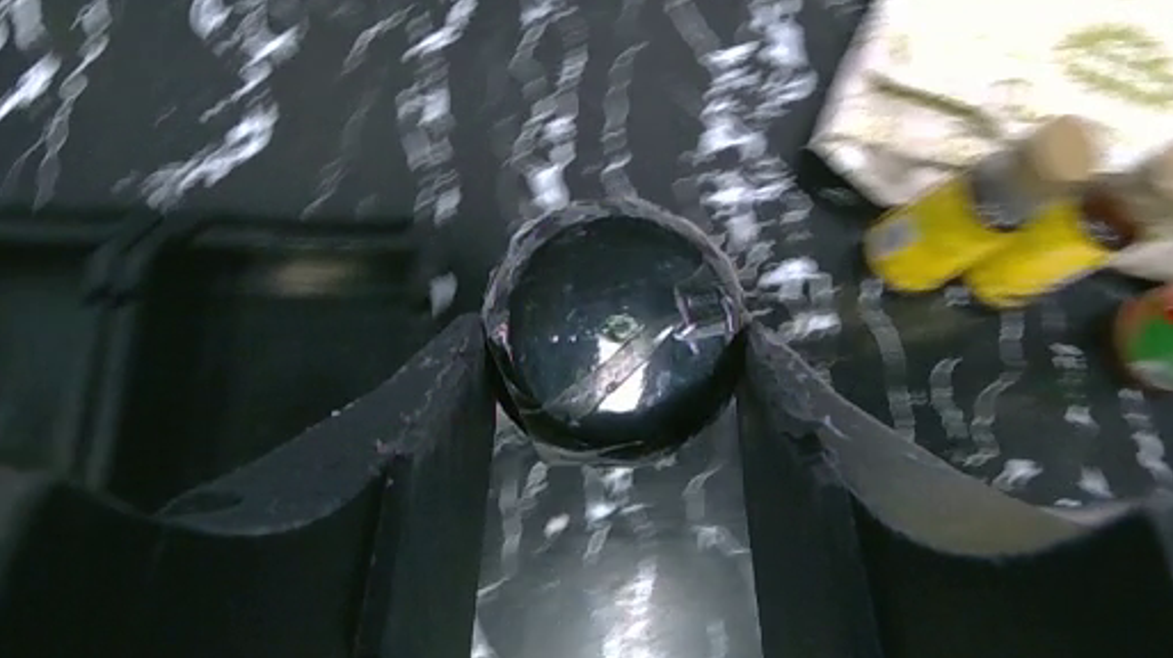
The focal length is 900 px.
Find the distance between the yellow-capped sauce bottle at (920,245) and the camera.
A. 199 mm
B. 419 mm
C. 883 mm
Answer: B.
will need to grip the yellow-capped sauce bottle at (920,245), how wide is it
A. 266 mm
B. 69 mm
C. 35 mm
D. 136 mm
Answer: C.
